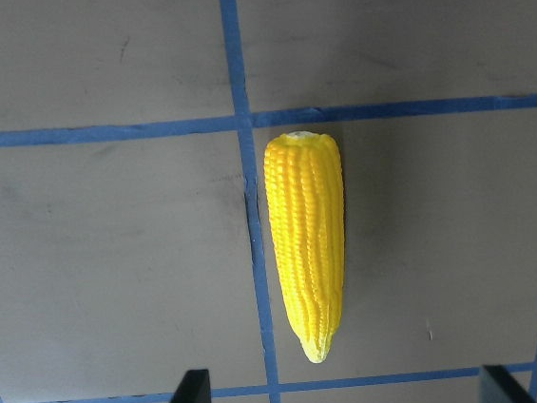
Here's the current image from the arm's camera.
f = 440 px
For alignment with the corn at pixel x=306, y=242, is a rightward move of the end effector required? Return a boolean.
False
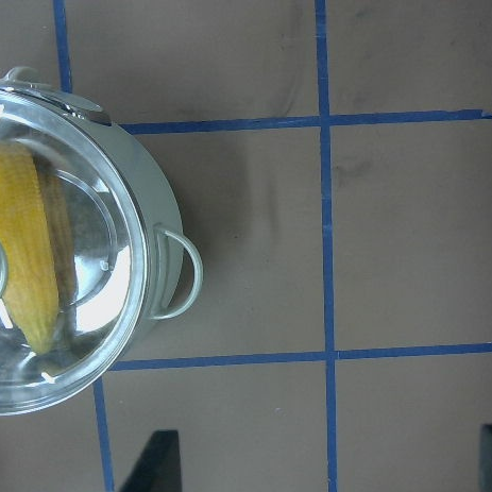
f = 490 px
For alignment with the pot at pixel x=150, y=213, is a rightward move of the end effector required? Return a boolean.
False
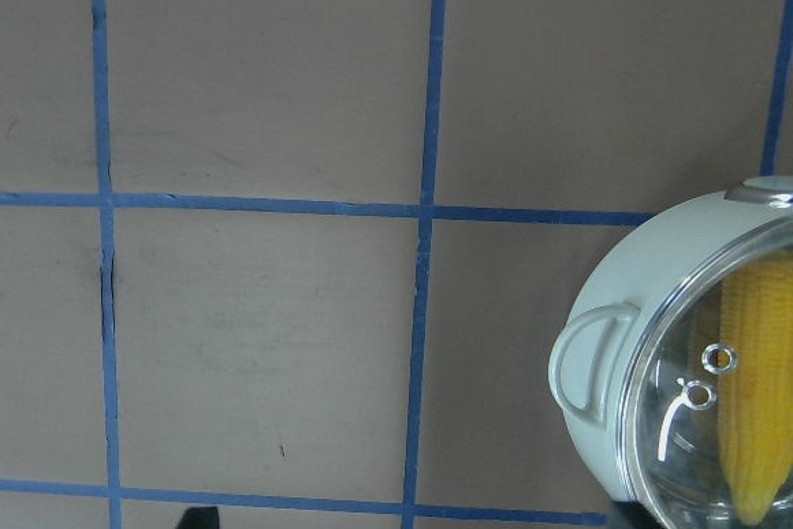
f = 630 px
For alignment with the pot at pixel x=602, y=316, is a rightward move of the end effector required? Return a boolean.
True
